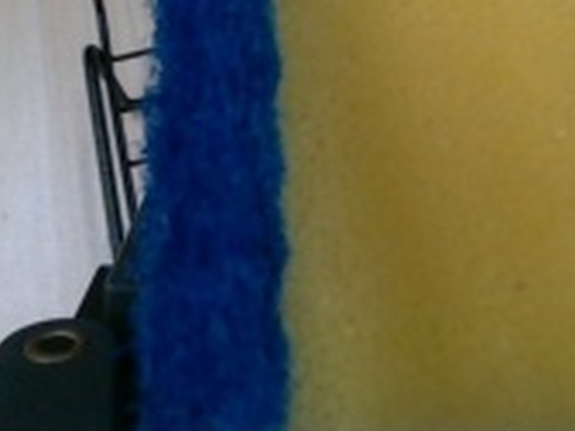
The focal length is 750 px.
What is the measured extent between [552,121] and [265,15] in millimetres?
26

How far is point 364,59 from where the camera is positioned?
6.4cm

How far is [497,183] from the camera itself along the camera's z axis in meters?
0.062

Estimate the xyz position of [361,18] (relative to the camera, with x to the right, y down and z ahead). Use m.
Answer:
(0.006, -0.017, 0.065)

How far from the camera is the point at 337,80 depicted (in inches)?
2.53

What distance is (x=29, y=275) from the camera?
0.793 feet

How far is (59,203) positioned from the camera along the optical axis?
9.77 inches

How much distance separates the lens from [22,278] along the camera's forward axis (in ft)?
0.791

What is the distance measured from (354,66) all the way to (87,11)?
23.0cm

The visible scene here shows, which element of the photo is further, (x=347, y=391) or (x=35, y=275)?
(x=35, y=275)

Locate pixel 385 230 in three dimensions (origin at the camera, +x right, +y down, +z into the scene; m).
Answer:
(0.008, 0.001, 0.062)

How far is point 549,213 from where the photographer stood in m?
0.061

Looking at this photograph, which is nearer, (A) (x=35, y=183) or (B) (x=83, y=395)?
(B) (x=83, y=395)

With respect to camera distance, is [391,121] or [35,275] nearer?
[391,121]

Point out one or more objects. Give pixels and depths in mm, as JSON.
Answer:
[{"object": "sponge", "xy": [436, 100], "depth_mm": 63}]

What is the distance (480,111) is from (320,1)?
0.056ft

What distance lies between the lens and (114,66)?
10.12 inches

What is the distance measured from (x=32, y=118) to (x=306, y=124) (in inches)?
8.53
